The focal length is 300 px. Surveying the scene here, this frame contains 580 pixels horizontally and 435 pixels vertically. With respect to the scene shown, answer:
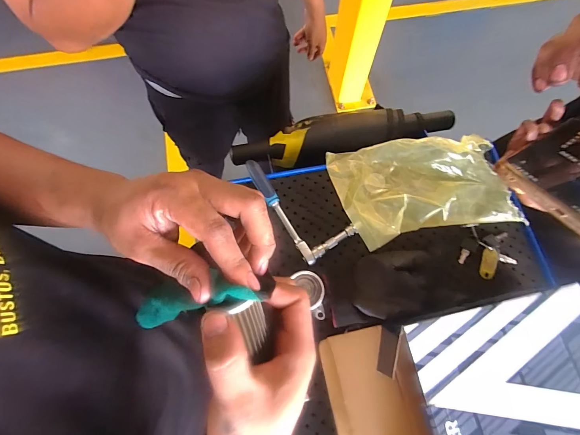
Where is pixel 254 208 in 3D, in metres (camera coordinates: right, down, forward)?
(-0.024, -0.006, 0.200)

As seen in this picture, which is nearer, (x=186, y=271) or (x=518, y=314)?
(x=186, y=271)

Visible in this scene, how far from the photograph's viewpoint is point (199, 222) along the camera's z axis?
186 mm

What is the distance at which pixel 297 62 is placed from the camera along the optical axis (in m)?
1.743

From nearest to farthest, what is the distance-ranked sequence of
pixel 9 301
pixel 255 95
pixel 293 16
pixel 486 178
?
1. pixel 9 301
2. pixel 486 178
3. pixel 255 95
4. pixel 293 16

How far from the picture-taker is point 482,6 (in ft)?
6.109

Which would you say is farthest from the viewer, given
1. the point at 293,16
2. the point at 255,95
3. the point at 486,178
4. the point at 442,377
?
the point at 293,16

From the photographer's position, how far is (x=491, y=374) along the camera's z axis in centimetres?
33.3

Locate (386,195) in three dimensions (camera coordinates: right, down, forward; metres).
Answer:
(0.148, -0.034, 0.458)

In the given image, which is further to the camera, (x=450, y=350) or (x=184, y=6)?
(x=184, y=6)

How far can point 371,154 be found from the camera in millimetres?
495

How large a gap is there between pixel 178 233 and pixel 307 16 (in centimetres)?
79.7

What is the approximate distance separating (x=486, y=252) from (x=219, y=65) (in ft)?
1.786

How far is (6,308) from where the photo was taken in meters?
0.187

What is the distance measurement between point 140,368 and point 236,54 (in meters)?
0.515

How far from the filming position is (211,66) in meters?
0.548

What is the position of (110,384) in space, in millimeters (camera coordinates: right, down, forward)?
(-147, 138, 252)

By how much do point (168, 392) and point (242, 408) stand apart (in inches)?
6.98

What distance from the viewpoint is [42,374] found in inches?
7.80

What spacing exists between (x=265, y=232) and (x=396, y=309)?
28.7 cm

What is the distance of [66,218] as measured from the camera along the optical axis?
0.251 metres

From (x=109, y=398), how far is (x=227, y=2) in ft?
1.809

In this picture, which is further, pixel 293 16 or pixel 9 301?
pixel 293 16
